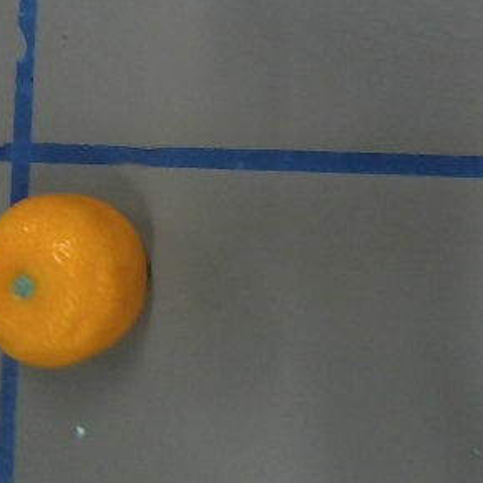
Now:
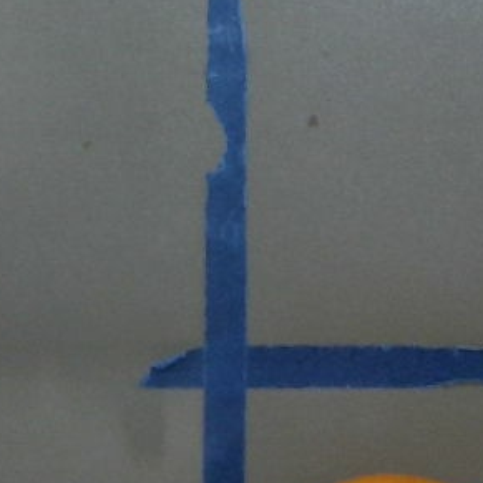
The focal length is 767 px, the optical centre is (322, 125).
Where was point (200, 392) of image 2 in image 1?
[9, 164]
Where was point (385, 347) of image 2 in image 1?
[92, 145]
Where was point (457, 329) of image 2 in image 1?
[125, 137]
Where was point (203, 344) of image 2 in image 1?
[11, 141]
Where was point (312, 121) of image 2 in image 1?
[65, 37]
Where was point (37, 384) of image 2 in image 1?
out of view
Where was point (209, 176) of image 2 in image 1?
[18, 62]
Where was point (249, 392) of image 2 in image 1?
[31, 164]
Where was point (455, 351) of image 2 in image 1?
[123, 147]
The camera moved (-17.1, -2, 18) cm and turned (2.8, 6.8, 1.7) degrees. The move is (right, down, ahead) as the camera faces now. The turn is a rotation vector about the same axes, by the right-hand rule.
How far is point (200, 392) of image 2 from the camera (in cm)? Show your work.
In image 1: (9, 164)
Lens distortion: small
With the camera's turn undone = (9, 164) rotated by (-2.8, -6.8, -1.7) degrees = (-103, 216)
Parallax in x = -103 - 200 = -303 px
Pixels from centre = -103 - 322 = -425 px
Depth = (focal length * move right - pixels from centre * move ahead) / parallax = (767 * (-17.1) - (-425) * 18) / (-303) = (-13115.7 - (-7650)) / (-303) = -5465.7 / (-303) = 18.0 cm
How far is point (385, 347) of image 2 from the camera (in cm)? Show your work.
In image 1: (92, 145)
Lens distortion: small
With the camera's turn undone = (92, 145) rotated by (-2.8, -6.8, -1.7) degrees = (-11, 193)
Parallax in x = -11 - 385 = -396 px
Pixels from centre = -11 - 322 = -333 px
Depth = (focal length * move right - pixels from centre * move ahead) / parallax = (767 * (-17.1) - (-333) * 18) / (-396) = (-13115.7 - (-5994)) / (-396) = -7121.7 / (-396) = 18.0 cm
